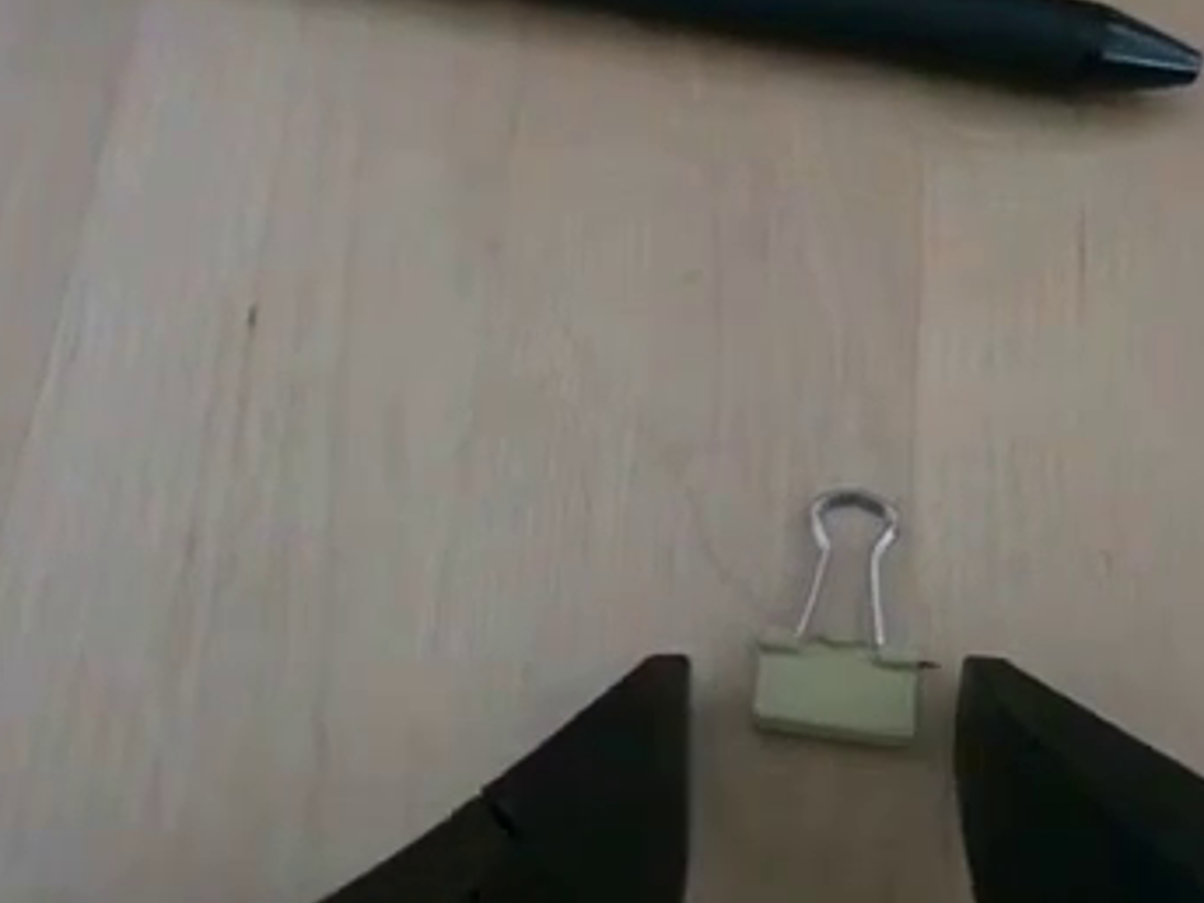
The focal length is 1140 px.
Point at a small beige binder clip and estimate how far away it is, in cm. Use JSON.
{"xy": [838, 687], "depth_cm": 10.3}
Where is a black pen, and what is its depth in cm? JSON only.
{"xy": [1020, 36], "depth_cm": 11.5}
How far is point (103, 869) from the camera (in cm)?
9.8
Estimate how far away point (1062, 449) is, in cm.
10.8
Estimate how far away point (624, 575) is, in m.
0.106
